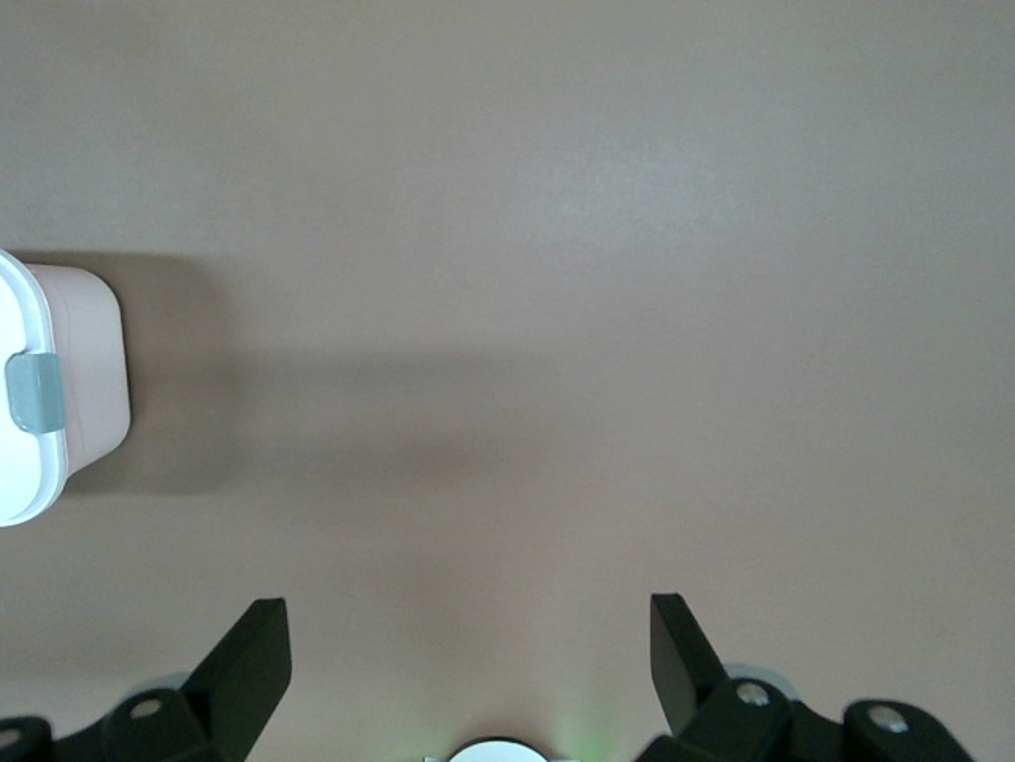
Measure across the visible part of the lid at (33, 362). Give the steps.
Real size: about 20.2 cm
Edge pixels: (33, 278), (33, 516)
Apparent size = 516 - 278 = 238 px
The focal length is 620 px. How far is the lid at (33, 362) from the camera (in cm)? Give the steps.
Depth = focal length * real size / apparent size = 620 * 20.2 / 238 = 52.6 cm
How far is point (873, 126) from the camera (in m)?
0.571
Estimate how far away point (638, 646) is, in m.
0.687
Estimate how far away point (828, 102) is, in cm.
56.9
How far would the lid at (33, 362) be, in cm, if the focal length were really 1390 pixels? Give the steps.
Depth = focal length * real size / apparent size = 1390 * 20.2 / 238 = 118.0 cm
